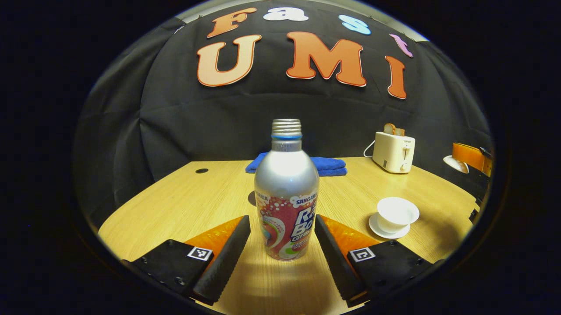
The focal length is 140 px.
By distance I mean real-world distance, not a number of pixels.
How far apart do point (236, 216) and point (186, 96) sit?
1.720ft

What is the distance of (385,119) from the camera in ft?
1.611

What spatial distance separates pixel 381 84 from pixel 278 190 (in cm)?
69.7

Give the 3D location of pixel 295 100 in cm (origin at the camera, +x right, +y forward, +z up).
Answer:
(5.3, 46.4, 24.0)

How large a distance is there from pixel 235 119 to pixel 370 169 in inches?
21.50

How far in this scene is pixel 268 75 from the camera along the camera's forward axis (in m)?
0.412

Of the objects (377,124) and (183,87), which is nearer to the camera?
(183,87)

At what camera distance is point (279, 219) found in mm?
106

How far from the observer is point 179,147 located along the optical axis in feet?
1.627

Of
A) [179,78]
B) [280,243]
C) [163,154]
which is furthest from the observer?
[163,154]

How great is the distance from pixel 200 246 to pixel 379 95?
2.441 feet

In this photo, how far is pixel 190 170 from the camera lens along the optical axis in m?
0.454

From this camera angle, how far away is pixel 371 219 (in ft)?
0.555

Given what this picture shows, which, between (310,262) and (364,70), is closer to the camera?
(310,262)

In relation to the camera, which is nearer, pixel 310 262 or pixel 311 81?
pixel 310 262

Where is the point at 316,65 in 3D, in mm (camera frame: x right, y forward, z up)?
(137, 404, 403)

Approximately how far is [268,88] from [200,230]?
0.500m

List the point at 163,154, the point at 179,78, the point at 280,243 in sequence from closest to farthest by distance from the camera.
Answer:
the point at 280,243, the point at 179,78, the point at 163,154

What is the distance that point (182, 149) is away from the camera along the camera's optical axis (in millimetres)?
505

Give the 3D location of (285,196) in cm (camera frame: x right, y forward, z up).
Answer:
(0.3, 9.7, -3.0)

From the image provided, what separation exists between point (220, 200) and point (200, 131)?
0.350 meters

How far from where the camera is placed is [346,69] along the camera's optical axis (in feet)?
1.348

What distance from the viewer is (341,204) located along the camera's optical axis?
252 millimetres
